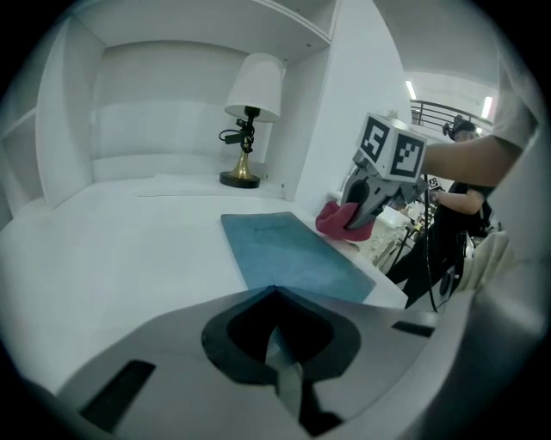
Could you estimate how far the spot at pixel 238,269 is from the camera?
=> 5.3 inches
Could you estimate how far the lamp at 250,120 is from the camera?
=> 12.3 inches
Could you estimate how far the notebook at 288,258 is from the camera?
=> 6.4 inches
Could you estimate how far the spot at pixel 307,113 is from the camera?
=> 11.9 inches
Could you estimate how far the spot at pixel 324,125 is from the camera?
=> 21.5 inches
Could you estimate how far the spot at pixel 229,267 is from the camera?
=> 5.3 inches
